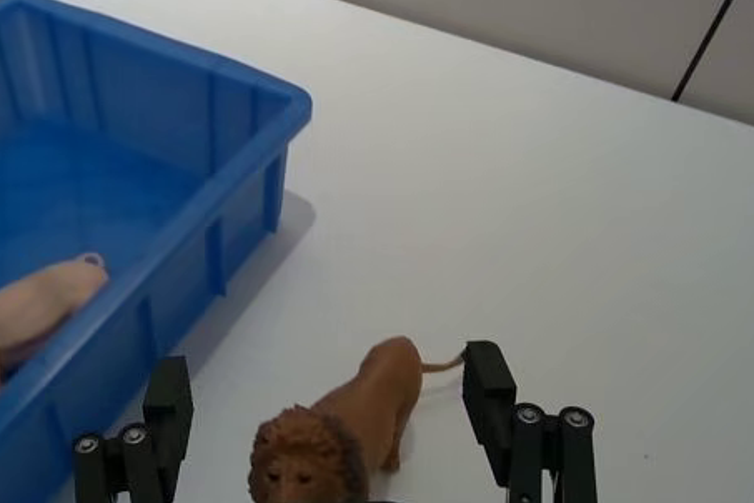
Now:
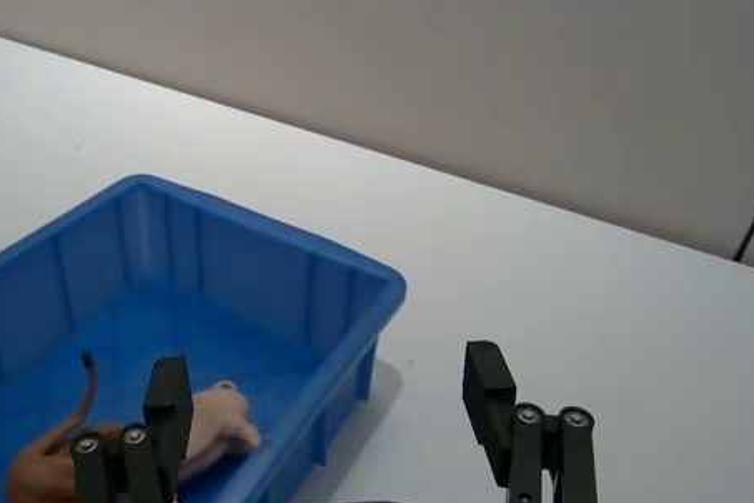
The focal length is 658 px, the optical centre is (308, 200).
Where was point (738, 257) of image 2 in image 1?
[676, 96]
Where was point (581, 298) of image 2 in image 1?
[511, 135]
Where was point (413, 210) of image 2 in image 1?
[340, 48]
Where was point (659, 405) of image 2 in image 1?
[580, 235]
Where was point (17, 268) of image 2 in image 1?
out of view
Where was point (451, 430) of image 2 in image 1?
[364, 262]
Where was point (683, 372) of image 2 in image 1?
[607, 204]
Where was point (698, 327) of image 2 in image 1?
[627, 161]
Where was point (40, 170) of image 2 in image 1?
out of view
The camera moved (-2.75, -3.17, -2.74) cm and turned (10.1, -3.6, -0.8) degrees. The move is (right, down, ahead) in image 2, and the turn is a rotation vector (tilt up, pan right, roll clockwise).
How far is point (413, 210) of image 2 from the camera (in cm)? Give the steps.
In image 1: (340, 48)
Lens distortion: small
Without the rotation = (340, 48) rotated by (-10.1, 3.6, 0.8) degrees = (382, 167)
Disparity in y = 167 − 210 = -43 px
Pixels from centre = 167 − 200 = -33 px
Depth = (focal length × move down − pixels from centre × move ahead) / disparity = (658 × (-3.17) − (-33) × (-2.74)) / (-43) = (-2085.86 − 90.42) / (-43) = -2176.28 / (-43) = 50.6 cm
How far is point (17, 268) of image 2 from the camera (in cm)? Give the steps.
In image 1: out of view, so can't triangulate
Depth ≈ 31.8 cm
